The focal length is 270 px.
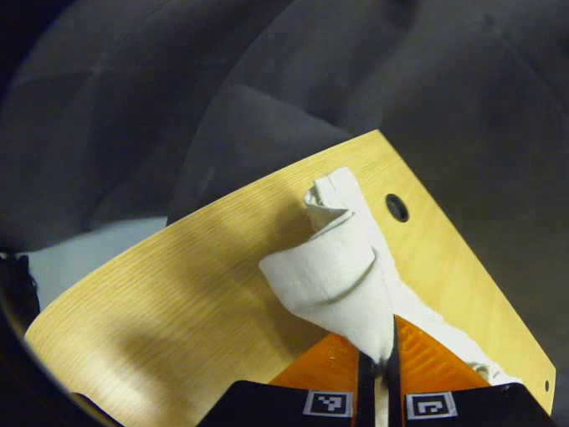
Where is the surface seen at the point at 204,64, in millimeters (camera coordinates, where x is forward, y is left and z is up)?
(335, 145, 241)

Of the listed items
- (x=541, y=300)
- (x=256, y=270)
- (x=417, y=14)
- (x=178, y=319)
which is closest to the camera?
(x=178, y=319)

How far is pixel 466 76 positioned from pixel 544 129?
0.541 feet

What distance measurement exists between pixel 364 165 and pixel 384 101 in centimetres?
15.6

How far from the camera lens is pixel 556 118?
0.709 feet

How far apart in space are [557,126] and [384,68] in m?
0.314

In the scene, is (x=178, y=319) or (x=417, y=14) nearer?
(x=178, y=319)

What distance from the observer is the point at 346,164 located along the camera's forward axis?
0.376 meters

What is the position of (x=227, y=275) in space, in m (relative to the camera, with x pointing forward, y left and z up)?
(0.206, 0.048, -0.055)

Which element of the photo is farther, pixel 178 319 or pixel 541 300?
pixel 541 300

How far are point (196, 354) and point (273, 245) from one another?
129 millimetres

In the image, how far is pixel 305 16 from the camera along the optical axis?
0.284 m

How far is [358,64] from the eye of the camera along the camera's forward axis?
1.199 ft

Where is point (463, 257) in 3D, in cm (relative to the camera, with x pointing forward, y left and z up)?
(43.1, -34.7, -10.7)

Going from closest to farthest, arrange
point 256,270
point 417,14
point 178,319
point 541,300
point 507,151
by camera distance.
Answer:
point 178,319 → point 256,270 → point 417,14 → point 507,151 → point 541,300

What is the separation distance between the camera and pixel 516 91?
24.5cm

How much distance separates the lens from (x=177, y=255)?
0.633 feet

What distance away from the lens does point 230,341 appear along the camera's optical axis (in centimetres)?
17.8

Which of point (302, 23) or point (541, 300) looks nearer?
point (302, 23)

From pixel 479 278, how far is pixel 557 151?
338 millimetres

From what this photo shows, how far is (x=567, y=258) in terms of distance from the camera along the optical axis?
0.965 ft

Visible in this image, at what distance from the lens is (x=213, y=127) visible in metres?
0.451

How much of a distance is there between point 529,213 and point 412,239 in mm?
252
